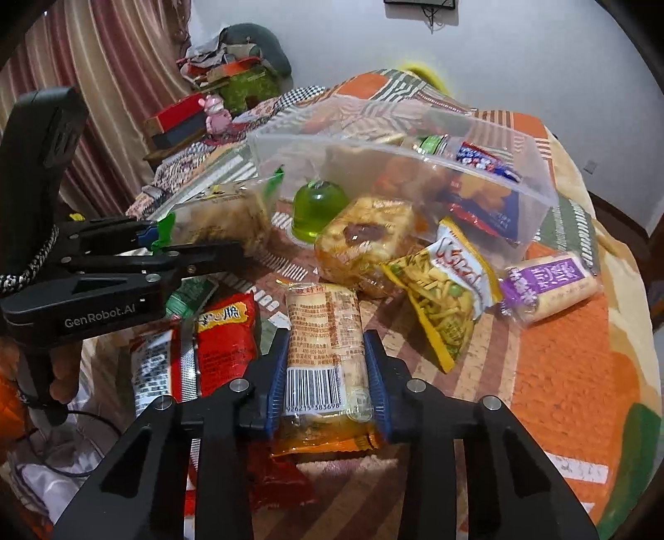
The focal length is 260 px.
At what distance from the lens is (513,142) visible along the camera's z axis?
0.192m

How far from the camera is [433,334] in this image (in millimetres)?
117

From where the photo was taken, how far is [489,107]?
103.6cm

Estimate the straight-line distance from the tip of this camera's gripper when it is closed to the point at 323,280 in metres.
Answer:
0.052

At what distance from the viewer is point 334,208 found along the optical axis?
0.598ft

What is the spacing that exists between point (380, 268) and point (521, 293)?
97 millimetres

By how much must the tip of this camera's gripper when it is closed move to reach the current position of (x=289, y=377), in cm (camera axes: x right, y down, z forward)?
(-1.5, 0.2, -3.7)

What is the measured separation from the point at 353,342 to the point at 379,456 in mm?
56

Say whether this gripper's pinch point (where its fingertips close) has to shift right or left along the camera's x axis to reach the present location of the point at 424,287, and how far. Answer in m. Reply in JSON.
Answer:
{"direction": "right", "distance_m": 0.050}

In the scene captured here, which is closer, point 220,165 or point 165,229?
point 165,229

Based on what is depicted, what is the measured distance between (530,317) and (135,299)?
20.7 cm

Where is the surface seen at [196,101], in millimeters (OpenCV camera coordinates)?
(-587, -795, 862)

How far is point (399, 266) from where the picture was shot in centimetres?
12.6

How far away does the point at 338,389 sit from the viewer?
8.9cm

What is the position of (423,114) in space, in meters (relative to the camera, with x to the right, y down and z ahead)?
(0.113, -0.186, 0.236)

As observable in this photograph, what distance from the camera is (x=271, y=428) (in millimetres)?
64

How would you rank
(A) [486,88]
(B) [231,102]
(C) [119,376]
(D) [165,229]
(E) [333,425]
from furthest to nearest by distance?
(B) [231,102], (A) [486,88], (C) [119,376], (D) [165,229], (E) [333,425]

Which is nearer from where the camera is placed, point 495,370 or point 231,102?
point 495,370

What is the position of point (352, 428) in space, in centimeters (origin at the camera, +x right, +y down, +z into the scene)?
(1.0, 5.5, 8.2)

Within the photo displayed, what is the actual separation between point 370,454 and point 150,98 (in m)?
2.025

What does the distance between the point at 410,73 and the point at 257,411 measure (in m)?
1.009

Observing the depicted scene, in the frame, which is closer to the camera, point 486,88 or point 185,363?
point 185,363

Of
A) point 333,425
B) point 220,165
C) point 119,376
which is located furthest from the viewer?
point 220,165

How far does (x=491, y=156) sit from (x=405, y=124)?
118 mm

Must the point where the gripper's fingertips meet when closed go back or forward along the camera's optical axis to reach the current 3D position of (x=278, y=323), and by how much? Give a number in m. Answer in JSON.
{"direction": "forward", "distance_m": 0.021}

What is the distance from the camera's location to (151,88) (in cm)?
107.6

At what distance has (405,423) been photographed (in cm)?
6.4
